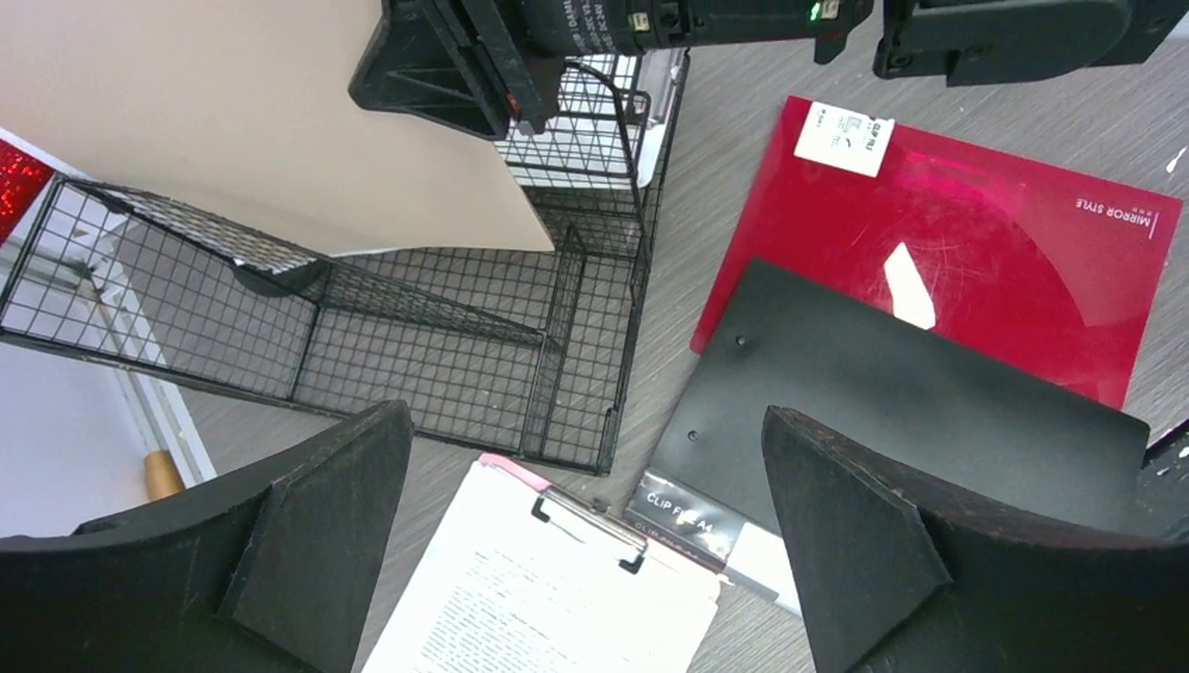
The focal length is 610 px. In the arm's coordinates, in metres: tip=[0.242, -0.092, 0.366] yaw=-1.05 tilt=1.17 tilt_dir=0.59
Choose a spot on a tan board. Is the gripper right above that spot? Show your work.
Tan board: pixel (184, 97)
Going straight down, the gripper lands at: (657, 486)
Error right in the image ~ -0.193 m
Error up in the image ~ 0.159 m
Image right, in the arm's axes = (cos(yaw), sin(yaw)) = (cos(-1.05), sin(-1.05)) = (0.498, -0.867)
Image up, in the arm's axes = (-sin(yaw), cos(yaw)) = (0.867, 0.498)
Move = error right * image right + error up * image up = -0.193 * (0.498, -0.867) + 0.159 * (0.867, 0.498) = (0.042, 0.247) m
New position = tip + move = (0.242, -0.092) + (0.042, 0.247) = (0.284, 0.155) m
Length of the move = sqrt(0.042**2 + 0.247**2) = 0.251 m
Lined up (within 0.02 m)? 0.251 >= 0.02, so no
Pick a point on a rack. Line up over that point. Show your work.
Rack: pixel (484, 335)
Going straight down, the gripper lands at: (657, 486)
Error right in the image ~ -0.149 m
Error up in the image ~ 0.133 m
Image right, in the arm's axes = (cos(yaw), sin(yaw)) = (cos(-1.05), sin(-1.05)) = (0.498, -0.867)
Image up, in the arm's axes = (-sin(yaw), cos(yaw)) = (0.867, 0.498)
Move = error right * image right + error up * image up = -0.149 * (0.498, -0.867) + 0.133 * (0.867, 0.498) = (0.041, 0.195) m
New position = tip + move = (0.242, -0.092) + (0.041, 0.195) = (0.283, 0.103) m
Length of the move = sqrt(0.041**2 + 0.195**2) = 0.199 m
Lined up already (within 0.02 m)? 0.199 >= 0.02, so no
